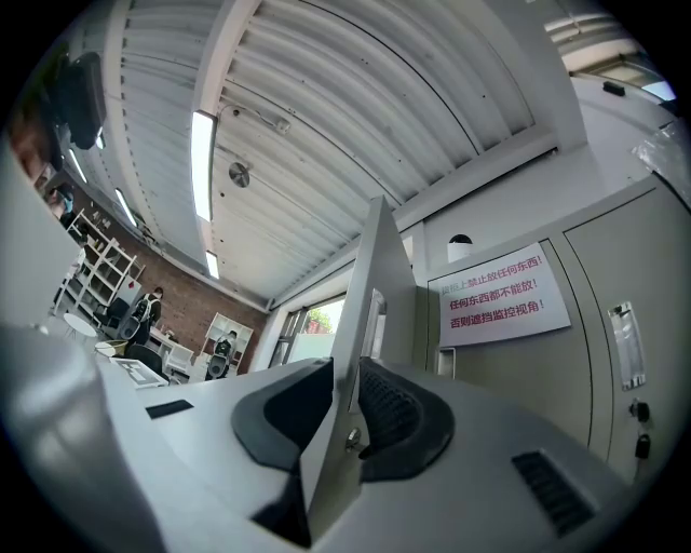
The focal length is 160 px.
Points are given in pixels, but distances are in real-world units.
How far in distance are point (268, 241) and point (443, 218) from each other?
2166 millimetres

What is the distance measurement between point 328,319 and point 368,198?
5.682 ft

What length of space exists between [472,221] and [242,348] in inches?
198.05

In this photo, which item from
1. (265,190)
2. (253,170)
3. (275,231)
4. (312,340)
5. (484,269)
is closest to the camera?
(484,269)

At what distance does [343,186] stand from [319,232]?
681 mm

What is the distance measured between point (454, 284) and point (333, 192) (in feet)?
4.500

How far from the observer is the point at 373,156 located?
40.07 inches

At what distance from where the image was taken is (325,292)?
2416 mm

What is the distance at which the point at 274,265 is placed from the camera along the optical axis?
9.016 feet

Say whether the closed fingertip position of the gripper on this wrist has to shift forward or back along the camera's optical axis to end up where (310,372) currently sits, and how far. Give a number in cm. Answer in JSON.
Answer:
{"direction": "back", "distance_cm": 2.2}

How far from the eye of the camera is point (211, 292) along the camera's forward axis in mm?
3711

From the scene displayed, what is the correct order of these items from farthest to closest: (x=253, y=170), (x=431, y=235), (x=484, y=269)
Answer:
(x=253, y=170), (x=431, y=235), (x=484, y=269)

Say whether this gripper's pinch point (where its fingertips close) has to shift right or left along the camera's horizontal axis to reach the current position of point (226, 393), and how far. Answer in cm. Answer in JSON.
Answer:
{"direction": "left", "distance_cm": 4.2}

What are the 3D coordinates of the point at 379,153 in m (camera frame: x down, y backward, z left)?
(-0.906, -0.993, -0.235)

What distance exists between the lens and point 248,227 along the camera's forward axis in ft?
6.571

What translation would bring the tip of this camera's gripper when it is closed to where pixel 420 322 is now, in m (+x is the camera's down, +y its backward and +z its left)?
(0.034, -0.209, -0.159)

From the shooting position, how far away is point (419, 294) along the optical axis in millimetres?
355

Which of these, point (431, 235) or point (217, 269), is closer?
point (431, 235)

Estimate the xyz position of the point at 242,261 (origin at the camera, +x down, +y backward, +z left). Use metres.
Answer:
(-0.362, -2.919, 2.069)

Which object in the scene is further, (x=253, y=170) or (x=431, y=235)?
(x=253, y=170)

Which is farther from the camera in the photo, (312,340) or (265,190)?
(312,340)

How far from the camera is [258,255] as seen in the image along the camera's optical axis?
258.1 cm

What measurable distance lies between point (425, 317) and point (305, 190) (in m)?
1.513

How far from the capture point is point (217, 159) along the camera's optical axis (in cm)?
116.4

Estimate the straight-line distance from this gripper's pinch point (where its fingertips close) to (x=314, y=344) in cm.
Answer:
244.1

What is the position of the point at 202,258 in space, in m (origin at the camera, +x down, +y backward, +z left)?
(-0.523, -3.206, 3.505)

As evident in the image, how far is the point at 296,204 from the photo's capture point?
155.1 centimetres
